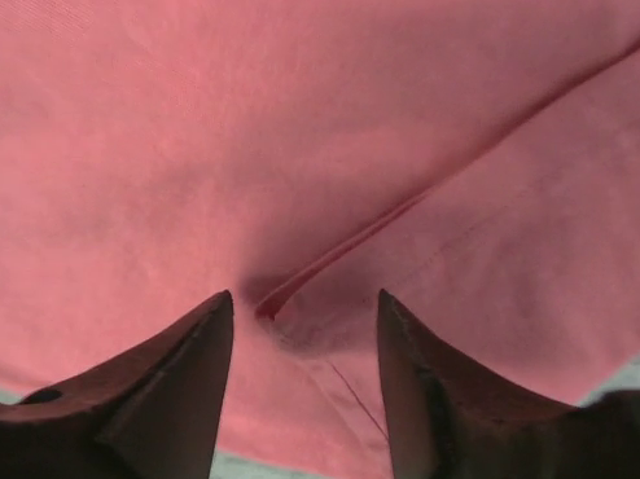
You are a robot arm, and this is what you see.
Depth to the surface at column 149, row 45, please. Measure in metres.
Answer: 0.129 m.
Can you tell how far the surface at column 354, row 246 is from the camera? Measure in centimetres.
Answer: 15.3 cm.
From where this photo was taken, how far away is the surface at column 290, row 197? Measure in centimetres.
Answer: 14.7 cm.
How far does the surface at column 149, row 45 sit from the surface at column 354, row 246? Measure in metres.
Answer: 0.078 m.
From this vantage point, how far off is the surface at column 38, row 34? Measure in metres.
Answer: 0.129 m.
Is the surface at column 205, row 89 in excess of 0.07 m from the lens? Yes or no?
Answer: Yes.
